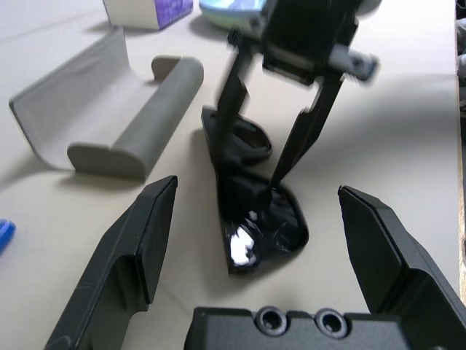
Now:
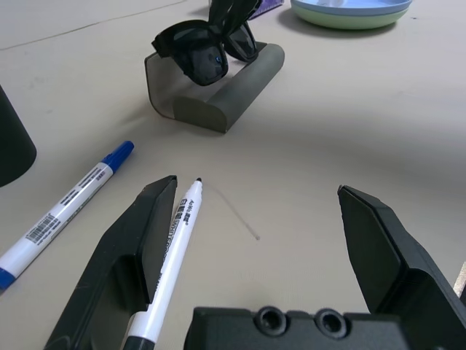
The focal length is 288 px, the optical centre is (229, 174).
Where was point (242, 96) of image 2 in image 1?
[159, 129]
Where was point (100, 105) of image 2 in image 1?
out of view
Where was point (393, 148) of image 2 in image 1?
[345, 165]
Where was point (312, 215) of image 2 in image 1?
[275, 281]
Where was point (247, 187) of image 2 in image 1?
[185, 256]
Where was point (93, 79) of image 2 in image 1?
out of view
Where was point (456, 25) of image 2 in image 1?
[363, 20]
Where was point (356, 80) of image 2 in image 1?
[286, 88]
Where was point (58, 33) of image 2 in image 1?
out of view
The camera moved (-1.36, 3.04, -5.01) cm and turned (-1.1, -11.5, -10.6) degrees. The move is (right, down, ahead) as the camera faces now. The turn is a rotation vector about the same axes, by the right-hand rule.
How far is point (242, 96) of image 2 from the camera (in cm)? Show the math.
Same point in image 1: (159, 129)
Lens distortion: small
With the camera's turn undone = (159, 129) rotated by (1.1, 11.5, 10.6) degrees = (227, 118)
Disparity in y = 118 − 96 = 22 px
Pixels from centre = 118 − 174 = -56 px
Depth = (focal length × move down − pixels from centre × move ahead) / disparity = (288 × 3.04 − (-56) × (-5.01)) / 22 = (875.52 − 280.56) / 22 = 594.96 / 22 = 27.0 cm
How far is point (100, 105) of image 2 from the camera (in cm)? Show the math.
Same point in image 1: out of view, so can't triangulate
Depth ≈ 31.5 cm
